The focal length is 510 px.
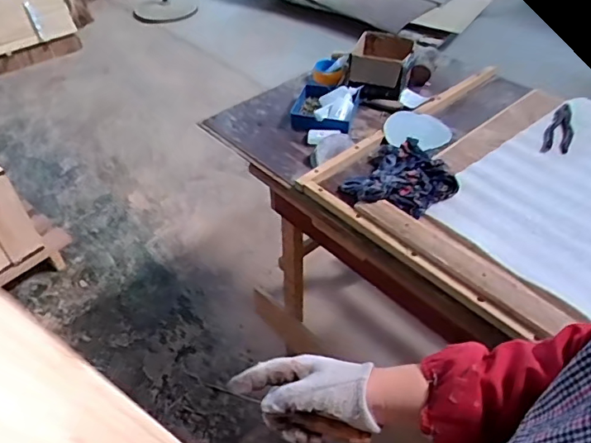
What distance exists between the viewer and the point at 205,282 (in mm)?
1808

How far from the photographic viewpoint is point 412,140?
106.0 centimetres

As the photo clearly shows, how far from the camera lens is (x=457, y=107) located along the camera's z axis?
1.198 m

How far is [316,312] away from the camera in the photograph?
1673 mm

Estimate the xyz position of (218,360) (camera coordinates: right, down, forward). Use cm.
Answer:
(-24.2, 43.9, 159.8)

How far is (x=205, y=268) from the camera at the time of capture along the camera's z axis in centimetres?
184.8

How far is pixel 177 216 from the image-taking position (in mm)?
2128

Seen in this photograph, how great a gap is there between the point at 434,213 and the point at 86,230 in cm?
151.7

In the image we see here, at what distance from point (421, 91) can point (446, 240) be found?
51.8 cm

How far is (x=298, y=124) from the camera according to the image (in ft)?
3.749

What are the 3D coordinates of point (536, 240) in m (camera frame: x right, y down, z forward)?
(0.413, 0.032, 0.867)

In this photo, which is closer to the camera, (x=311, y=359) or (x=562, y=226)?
(x=311, y=359)

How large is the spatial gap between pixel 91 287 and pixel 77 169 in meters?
0.678

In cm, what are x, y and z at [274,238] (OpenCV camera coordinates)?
(-7.8, 6.1, 183.4)

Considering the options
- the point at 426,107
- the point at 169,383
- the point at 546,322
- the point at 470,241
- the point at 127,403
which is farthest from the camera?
the point at 169,383

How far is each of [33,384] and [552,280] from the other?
778mm

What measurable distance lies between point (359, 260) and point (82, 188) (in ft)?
5.281

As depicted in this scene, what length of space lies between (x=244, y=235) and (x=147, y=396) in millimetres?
660

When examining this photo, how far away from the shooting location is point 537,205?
92.3 cm

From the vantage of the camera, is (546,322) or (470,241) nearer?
(546,322)

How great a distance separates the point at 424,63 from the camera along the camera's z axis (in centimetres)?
124.7

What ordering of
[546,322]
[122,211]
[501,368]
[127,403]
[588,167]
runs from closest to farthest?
[127,403], [501,368], [546,322], [588,167], [122,211]
